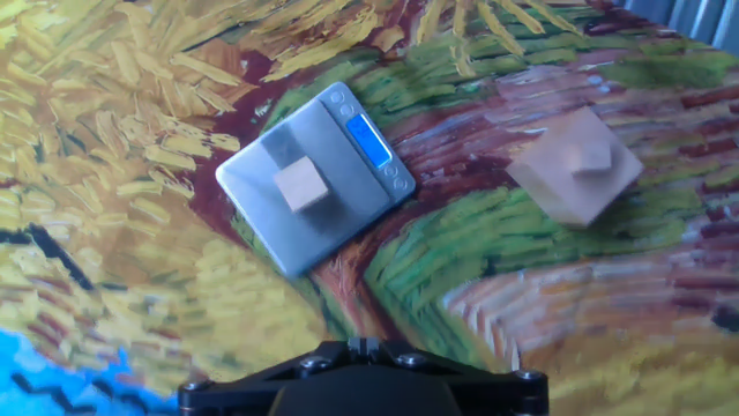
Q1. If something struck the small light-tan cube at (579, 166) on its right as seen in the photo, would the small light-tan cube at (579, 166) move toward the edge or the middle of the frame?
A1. the middle

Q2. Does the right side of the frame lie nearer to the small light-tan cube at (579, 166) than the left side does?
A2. yes

